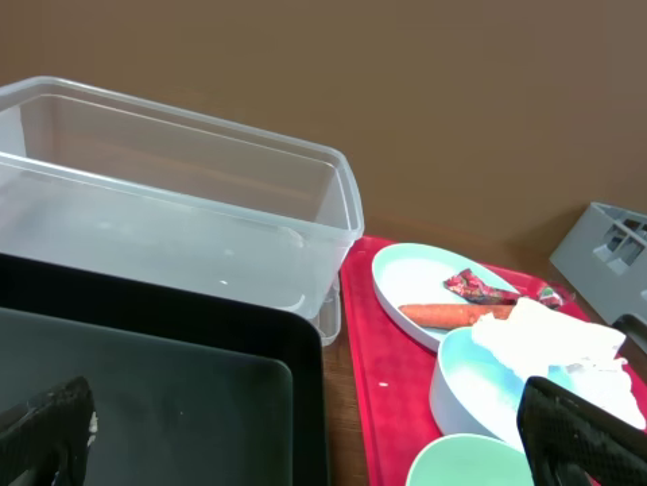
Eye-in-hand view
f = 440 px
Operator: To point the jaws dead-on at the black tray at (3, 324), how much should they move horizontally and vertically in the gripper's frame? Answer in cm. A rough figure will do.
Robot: 21 centimeters left, 10 centimeters down
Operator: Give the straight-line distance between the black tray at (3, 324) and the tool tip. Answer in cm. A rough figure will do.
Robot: roughly 29 centimeters
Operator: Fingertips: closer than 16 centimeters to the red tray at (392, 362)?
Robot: no
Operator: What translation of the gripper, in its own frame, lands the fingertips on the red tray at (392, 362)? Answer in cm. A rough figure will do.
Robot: 7 centimeters right, 18 centimeters down, 21 centimeters forward
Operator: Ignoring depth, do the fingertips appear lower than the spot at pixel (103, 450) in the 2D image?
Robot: no
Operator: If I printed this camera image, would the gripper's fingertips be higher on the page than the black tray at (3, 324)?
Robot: no
